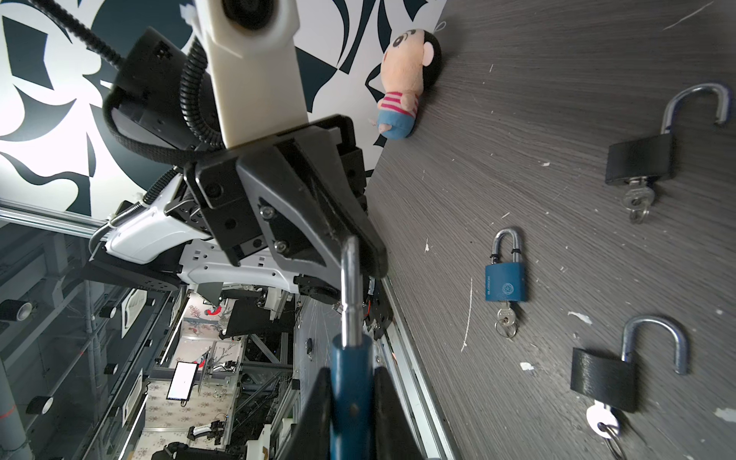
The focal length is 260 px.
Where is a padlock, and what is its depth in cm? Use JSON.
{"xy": [504, 280], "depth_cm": 24.8}
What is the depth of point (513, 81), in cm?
31.1
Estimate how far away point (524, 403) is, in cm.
22.1
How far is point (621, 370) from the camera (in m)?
0.17
